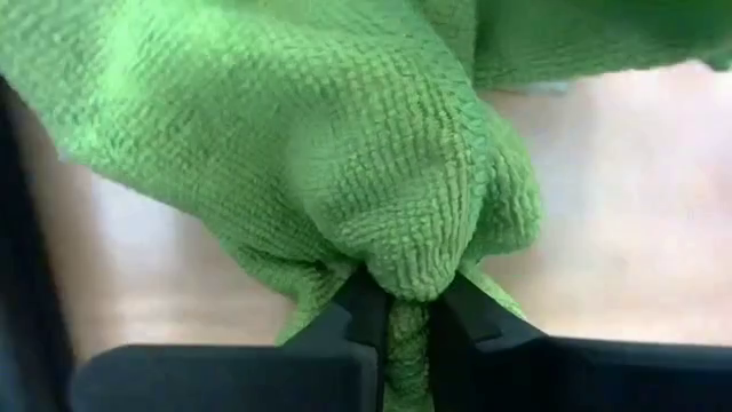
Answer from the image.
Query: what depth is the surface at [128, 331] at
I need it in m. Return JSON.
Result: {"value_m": 0.109}
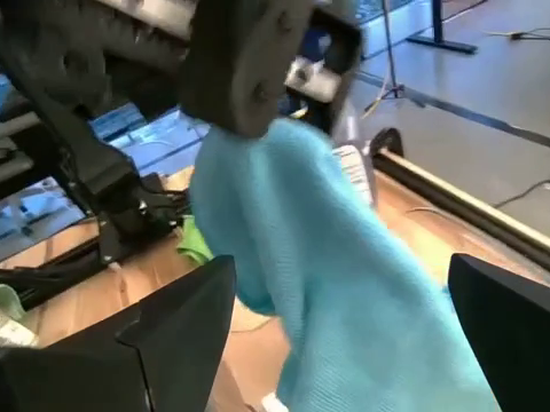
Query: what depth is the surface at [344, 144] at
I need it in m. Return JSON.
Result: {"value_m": 0.446}
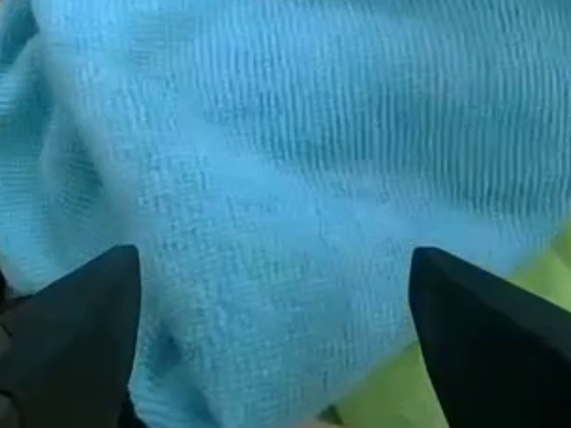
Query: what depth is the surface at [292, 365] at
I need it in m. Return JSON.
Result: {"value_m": 0.135}
